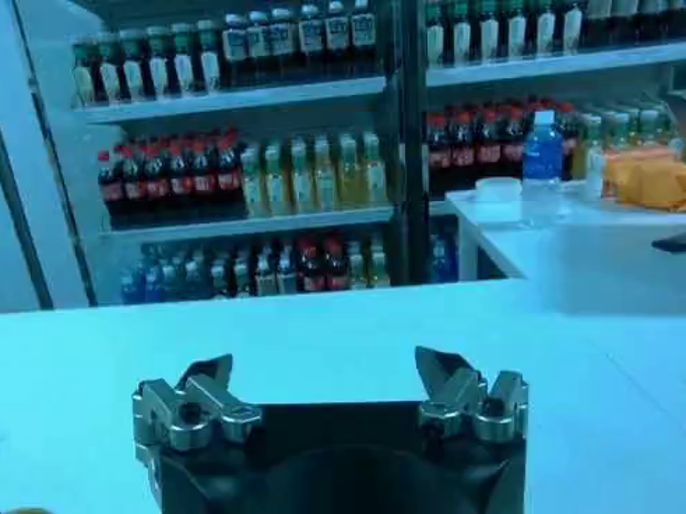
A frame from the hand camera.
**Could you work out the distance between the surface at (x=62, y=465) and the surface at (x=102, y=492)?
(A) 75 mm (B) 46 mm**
B

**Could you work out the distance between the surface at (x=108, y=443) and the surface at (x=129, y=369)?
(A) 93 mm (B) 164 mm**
A

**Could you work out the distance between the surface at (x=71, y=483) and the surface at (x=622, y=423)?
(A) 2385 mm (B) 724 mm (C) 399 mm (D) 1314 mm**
C

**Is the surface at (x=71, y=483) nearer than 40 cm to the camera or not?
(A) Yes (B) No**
A

